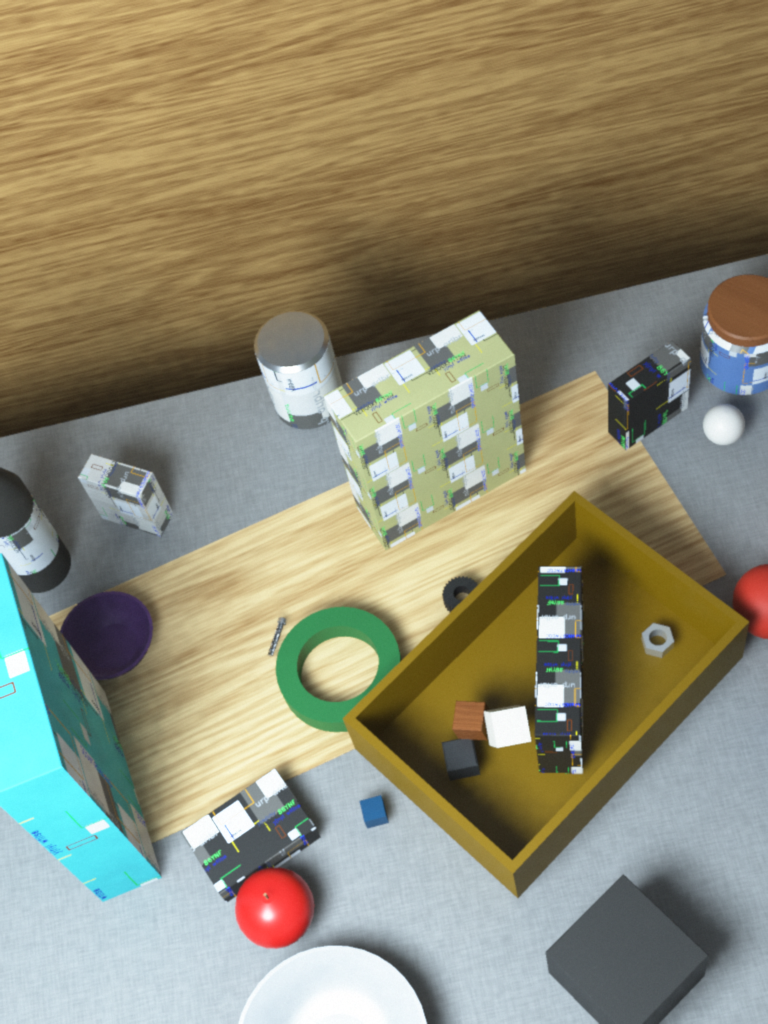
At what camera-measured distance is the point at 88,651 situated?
1477 mm

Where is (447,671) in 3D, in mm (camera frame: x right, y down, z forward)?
(59, 147, 1420)

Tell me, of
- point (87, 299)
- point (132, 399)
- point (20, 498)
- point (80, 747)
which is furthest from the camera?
point (132, 399)

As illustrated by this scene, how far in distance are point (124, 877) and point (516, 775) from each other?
13.88 inches

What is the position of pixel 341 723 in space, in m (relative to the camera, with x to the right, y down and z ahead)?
(-0.038, 0.191, 1.389)

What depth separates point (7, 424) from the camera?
196.9 cm

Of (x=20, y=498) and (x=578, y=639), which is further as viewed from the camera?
(x=20, y=498)

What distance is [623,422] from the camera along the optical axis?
1475 millimetres

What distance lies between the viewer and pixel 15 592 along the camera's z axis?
3.952 ft

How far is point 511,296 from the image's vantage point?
1946mm

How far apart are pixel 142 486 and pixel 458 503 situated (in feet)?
0.998

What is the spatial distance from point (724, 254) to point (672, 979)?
104.9 centimetres

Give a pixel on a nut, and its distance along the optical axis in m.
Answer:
(657, 632), 1.405 m

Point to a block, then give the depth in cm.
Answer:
(374,811), 134.7 cm

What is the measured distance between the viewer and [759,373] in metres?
1.491

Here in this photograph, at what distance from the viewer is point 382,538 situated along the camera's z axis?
1472mm

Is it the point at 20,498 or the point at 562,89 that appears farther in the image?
the point at 562,89

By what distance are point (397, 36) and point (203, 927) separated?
880mm

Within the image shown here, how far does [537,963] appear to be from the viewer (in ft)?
4.217
